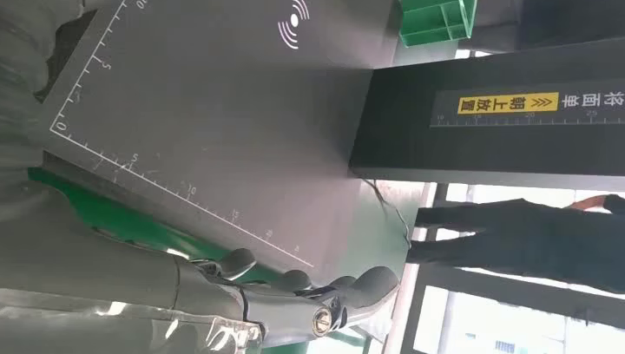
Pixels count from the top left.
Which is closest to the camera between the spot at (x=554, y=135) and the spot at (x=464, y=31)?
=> Depth-wise, of the spot at (x=554, y=135) and the spot at (x=464, y=31), the nearer is the spot at (x=554, y=135).
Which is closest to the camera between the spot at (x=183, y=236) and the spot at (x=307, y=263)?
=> Depth-wise, of the spot at (x=183, y=236) and the spot at (x=307, y=263), the nearer is the spot at (x=183, y=236).
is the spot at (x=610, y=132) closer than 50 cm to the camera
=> Yes.
